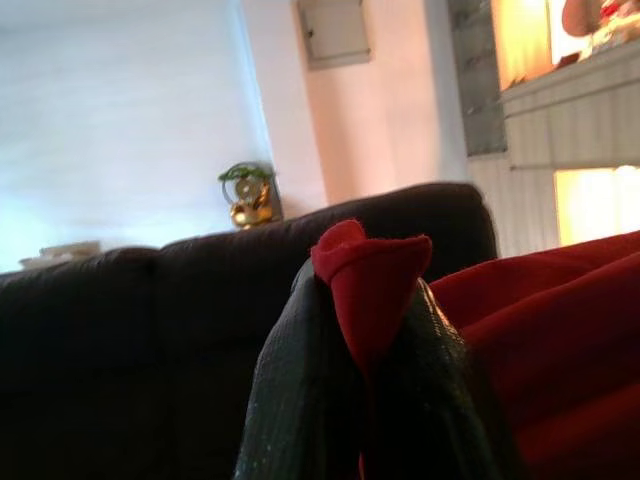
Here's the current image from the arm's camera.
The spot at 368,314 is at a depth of 6.1 centimetres.
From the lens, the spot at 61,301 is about 75.4 centimetres away.
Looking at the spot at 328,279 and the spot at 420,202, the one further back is the spot at 420,202.
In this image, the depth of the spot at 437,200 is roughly 80.9 centimetres.
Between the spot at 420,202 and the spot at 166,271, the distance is 50.9 centimetres.
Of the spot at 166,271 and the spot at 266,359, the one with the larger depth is the spot at 166,271.
